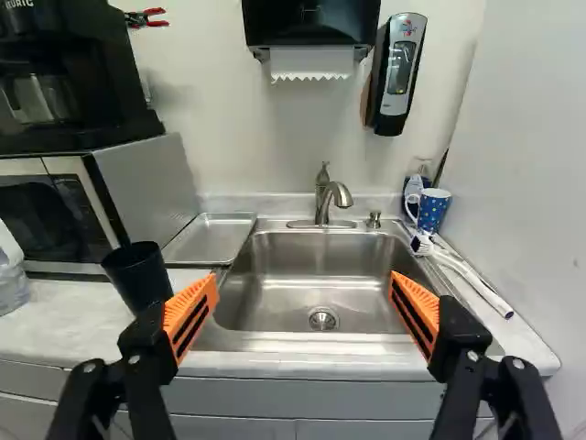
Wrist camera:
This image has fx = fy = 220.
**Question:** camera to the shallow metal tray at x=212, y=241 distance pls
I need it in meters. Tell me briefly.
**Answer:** Looking through the camera, the shallow metal tray at x=212, y=241 is about 0.739 m away.

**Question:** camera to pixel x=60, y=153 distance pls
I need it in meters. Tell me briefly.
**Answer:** Looking through the camera, pixel x=60, y=153 is about 0.418 m away.

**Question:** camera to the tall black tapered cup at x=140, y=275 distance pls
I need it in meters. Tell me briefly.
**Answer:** Looking through the camera, the tall black tapered cup at x=140, y=275 is about 0.371 m away.

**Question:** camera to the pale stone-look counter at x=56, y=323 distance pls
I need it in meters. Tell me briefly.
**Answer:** Looking through the camera, the pale stone-look counter at x=56, y=323 is about 0.453 m away.

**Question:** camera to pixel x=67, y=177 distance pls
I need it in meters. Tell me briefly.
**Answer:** Looking through the camera, pixel x=67, y=177 is about 0.418 m away.

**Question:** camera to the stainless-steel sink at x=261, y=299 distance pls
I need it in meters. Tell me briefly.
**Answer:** Looking through the camera, the stainless-steel sink at x=261, y=299 is about 0.775 m away.

